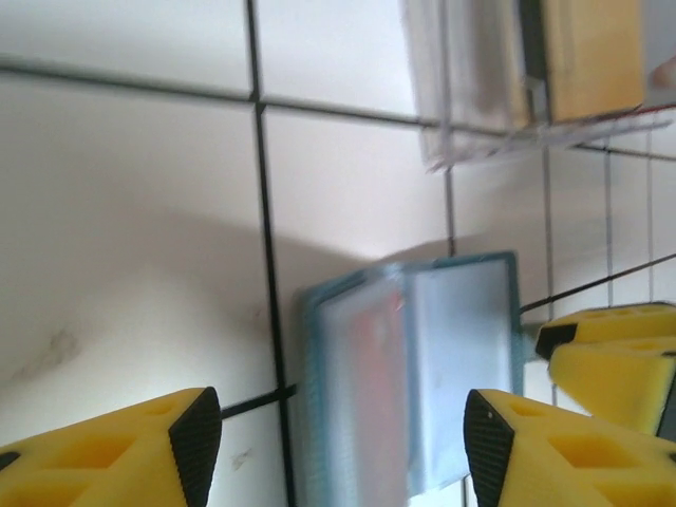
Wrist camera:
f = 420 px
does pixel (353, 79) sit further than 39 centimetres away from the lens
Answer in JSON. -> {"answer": false}
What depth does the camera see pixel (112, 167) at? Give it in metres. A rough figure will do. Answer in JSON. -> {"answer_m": 0.11}
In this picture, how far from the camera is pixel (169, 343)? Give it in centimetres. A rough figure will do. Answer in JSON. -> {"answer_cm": 12}
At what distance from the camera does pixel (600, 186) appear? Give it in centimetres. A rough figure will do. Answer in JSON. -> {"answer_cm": 31}
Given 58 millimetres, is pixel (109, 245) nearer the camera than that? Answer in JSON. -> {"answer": false}
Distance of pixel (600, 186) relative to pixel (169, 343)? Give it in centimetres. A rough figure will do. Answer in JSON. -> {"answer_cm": 32}
